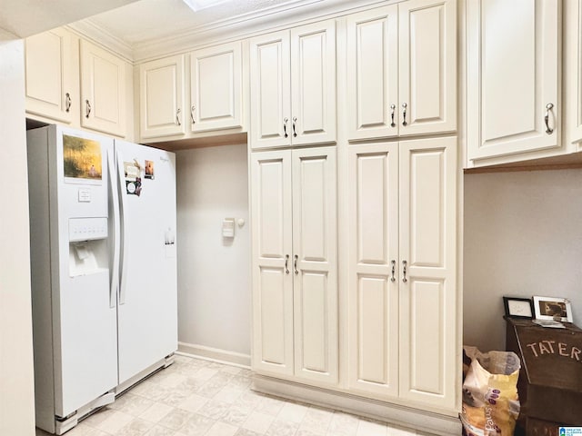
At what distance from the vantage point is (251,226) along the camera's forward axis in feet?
6.61

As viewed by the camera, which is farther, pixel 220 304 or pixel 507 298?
pixel 220 304

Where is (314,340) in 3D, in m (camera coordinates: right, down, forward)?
(0.15, 0.82, 1.88)

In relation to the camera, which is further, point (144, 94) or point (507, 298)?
point (144, 94)

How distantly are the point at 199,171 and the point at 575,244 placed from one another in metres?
2.80

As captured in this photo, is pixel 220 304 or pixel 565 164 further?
pixel 220 304

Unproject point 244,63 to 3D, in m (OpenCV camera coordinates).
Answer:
(-0.34, -1.11, 2.02)

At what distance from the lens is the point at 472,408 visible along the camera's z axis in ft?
5.30

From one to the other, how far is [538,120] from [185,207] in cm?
254

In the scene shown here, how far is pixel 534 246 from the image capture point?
1796mm

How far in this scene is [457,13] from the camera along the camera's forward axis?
1.57 meters

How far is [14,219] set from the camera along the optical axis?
1.30m

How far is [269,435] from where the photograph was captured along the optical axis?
1.68m

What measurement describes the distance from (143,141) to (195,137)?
49 cm

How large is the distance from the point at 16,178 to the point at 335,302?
1.80m

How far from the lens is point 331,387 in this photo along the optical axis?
1870 millimetres

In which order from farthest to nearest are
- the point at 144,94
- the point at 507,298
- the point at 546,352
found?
the point at 144,94
the point at 507,298
the point at 546,352

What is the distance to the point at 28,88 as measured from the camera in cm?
166

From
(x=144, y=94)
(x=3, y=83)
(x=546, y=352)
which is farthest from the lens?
(x=144, y=94)

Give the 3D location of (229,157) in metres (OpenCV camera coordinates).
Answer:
(-0.54, -0.54, 2.50)

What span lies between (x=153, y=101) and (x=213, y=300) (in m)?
1.78

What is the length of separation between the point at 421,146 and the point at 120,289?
217cm

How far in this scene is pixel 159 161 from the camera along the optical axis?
227 centimetres
